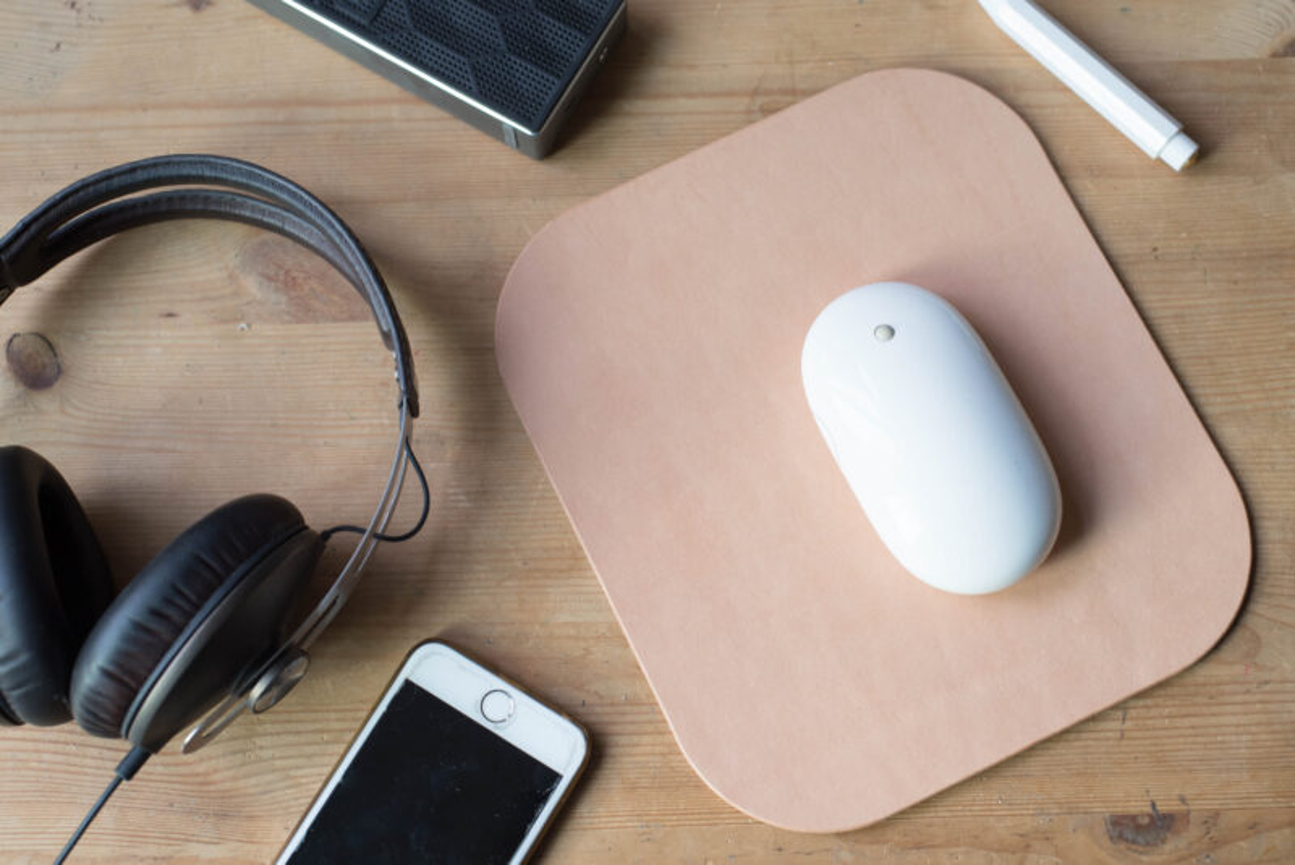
Q: How wide must the gripper open to fit around the white computer mouse near (x=931, y=438)?
A: 6.0 cm
Q: The headphone ear cup near (x=195, y=621) or the rounded square mouse pad near (x=768, y=491): which one is farther away from the camera?
A: the rounded square mouse pad
Q: For a two-finger grasp, how wide is the rounded square mouse pad near (x=768, y=491)?
A: 21.1 cm
Q: Roughly how long would you say the headphone ear cup near (x=195, y=621) is?
A: 9.3 cm
Q: Determine the length of the white computer mouse near (x=931, y=438).
A: 10.8 cm
Q: Find the depth of the white computer mouse near (x=931, y=438).
A: 41.7 cm
Q: Distance of the headphone ear cup near (x=195, y=621) relative to the rounded square mouse pad near (x=768, y=491)?
A: 19.4 cm
